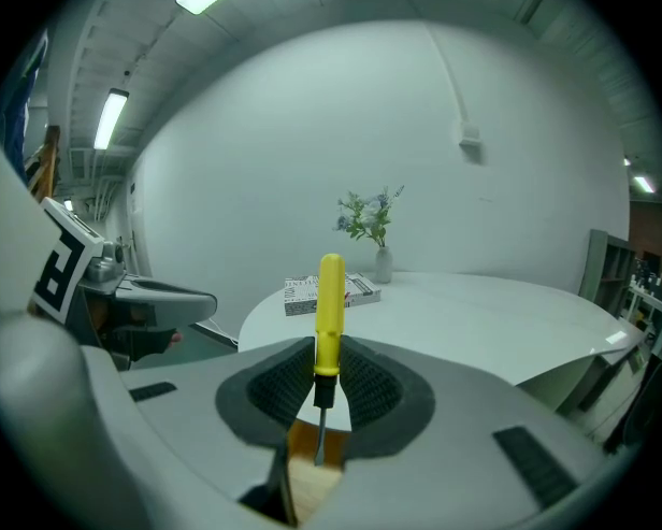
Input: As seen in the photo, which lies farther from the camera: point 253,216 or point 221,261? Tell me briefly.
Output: It would be point 221,261.
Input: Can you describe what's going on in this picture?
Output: A gripper with dark, textured fingers is holding a yellow-handled tool with its metal tip pointing down. Behind it is a rounded white table with a vase of flowers and a flat item covered in printed lettering. The room has a plain pale wall and bright ceiling lights.
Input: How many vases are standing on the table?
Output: Just one.
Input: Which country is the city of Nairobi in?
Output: Nairobi is in Kenya.
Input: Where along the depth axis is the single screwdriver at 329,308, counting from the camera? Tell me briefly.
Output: That's 4.4 inches.
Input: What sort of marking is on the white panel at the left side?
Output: It has a bold, blocky black-and-white pattern, like a square coded marker.
